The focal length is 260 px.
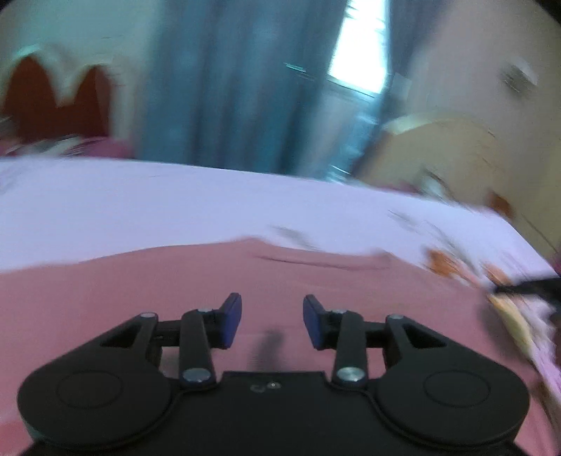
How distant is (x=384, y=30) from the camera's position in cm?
88.1

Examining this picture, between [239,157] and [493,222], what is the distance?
45.29 inches

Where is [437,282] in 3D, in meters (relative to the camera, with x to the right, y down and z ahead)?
(0.242, 0.066, 0.328)

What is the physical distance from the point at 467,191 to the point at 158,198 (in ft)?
6.451

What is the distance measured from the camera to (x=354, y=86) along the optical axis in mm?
1137

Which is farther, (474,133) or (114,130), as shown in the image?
(474,133)

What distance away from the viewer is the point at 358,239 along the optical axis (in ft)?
1.236

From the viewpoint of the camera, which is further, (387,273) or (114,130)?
(114,130)

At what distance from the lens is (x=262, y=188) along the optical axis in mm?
434

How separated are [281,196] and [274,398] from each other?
15.22 inches

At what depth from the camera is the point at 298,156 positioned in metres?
1.248

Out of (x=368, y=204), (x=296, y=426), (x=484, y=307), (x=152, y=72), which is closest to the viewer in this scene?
(x=296, y=426)

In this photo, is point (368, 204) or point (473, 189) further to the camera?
point (473, 189)

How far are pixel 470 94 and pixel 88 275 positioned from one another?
76.80 inches

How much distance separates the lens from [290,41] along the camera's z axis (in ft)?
2.993

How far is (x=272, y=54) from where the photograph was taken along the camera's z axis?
0.946 meters

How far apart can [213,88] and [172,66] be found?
0.737 feet

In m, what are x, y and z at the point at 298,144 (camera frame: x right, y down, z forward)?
(0.115, -0.458, 1.211)

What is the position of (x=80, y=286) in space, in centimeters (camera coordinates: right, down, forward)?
(-17.8, 4.4, 18.5)

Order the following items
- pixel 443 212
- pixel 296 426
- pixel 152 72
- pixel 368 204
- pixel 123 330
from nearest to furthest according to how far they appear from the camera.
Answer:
pixel 296 426, pixel 123 330, pixel 368 204, pixel 443 212, pixel 152 72

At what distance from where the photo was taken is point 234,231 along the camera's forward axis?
0.322m

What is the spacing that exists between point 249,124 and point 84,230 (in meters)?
1.037

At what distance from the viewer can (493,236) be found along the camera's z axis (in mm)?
576
